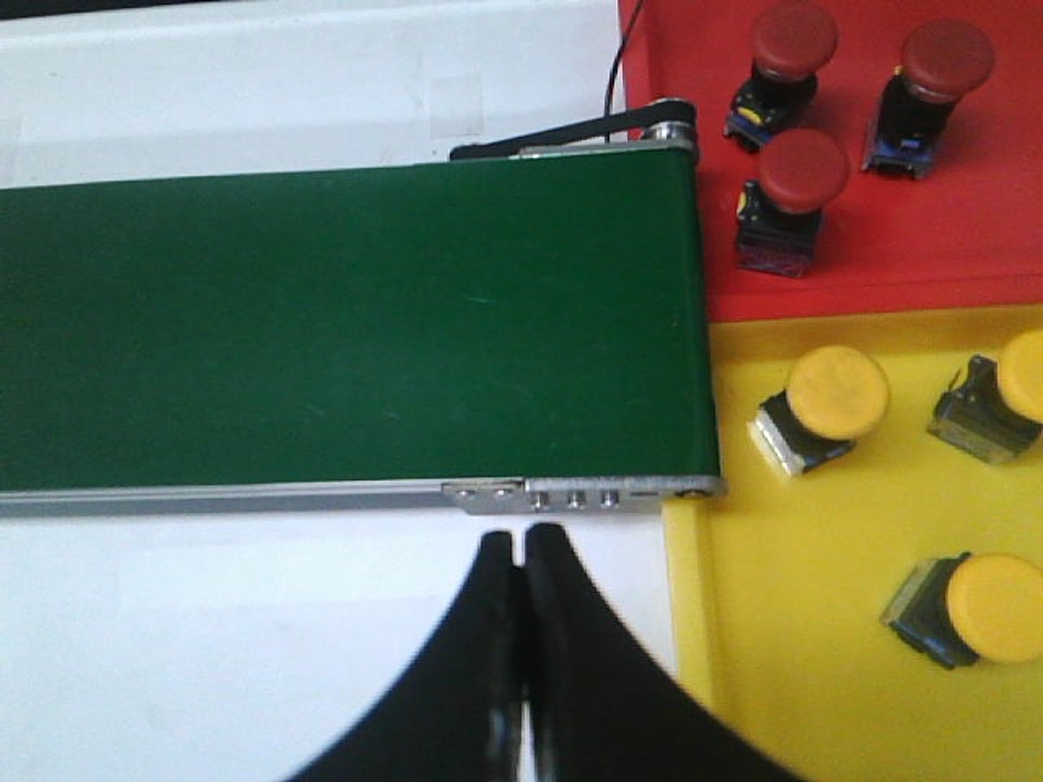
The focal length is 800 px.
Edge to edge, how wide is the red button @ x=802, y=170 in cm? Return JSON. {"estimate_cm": 3.6}
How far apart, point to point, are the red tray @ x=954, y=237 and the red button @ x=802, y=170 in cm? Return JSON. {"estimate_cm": 11.7}
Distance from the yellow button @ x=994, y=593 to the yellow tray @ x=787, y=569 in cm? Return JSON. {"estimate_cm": 9.5}
